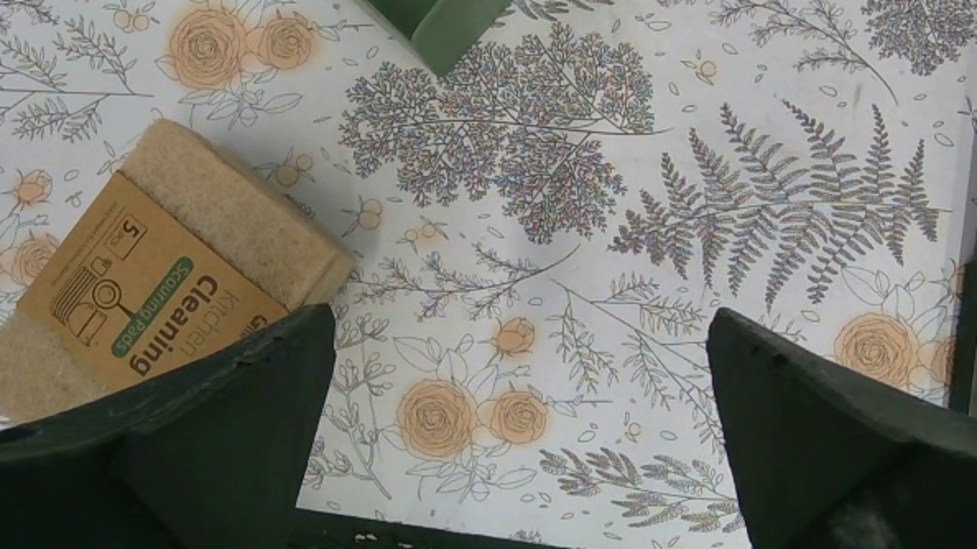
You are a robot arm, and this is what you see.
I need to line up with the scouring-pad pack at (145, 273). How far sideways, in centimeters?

Looks like 15.8cm to the left.

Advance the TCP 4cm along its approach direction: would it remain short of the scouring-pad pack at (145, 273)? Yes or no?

yes

